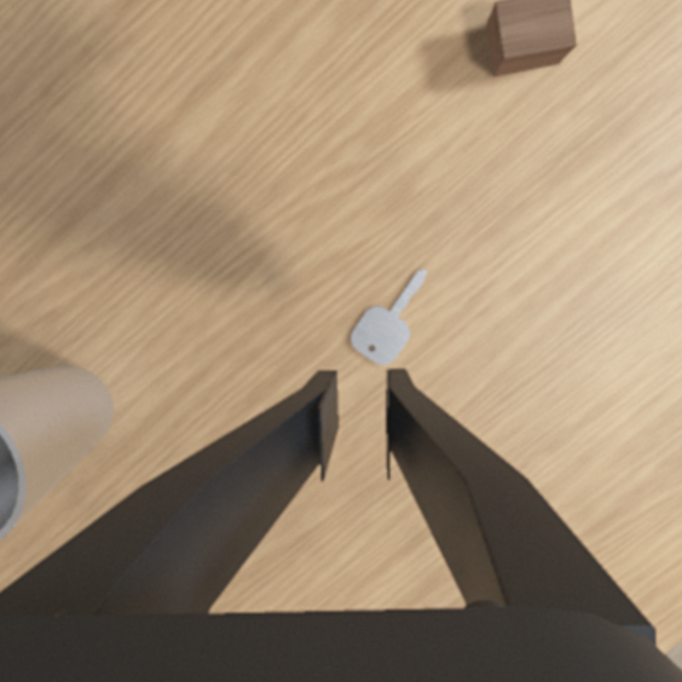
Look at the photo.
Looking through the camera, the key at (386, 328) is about 27cm away.
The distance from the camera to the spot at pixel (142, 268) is 29cm.
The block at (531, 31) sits 21cm from the camera.
